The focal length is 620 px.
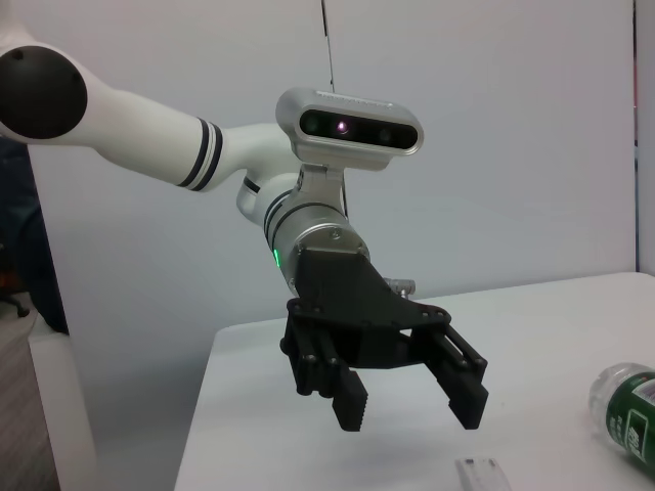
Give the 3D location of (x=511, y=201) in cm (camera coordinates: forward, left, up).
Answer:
(84.9, -24.2, 6.2)

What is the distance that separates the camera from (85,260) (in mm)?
825

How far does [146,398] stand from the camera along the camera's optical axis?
0.876 metres

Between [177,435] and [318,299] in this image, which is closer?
[318,299]

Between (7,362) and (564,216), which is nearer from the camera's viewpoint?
(564,216)

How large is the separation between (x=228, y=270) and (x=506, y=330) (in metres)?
0.370

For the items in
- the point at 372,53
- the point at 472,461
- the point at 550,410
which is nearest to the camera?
the point at 472,461

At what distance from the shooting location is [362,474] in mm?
470

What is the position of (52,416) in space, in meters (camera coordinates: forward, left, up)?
(0.884, 0.398, -0.241)

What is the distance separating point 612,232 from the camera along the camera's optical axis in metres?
0.867

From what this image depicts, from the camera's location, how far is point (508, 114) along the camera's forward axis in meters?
0.822

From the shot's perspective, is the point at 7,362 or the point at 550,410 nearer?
the point at 550,410

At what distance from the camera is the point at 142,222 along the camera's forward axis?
81.9 centimetres

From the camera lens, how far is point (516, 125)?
826 mm

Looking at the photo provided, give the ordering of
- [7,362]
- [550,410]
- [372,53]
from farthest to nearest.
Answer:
[7,362]
[372,53]
[550,410]

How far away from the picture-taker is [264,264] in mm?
844

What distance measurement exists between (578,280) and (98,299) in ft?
2.159

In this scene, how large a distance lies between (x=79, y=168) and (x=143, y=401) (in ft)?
1.092

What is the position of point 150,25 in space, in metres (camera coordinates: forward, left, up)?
(0.764, 0.224, 0.271)

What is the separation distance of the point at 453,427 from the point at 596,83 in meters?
0.529

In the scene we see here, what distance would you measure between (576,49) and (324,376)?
2.156 ft

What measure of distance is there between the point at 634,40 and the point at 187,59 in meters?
0.570

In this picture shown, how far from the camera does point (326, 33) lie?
786mm
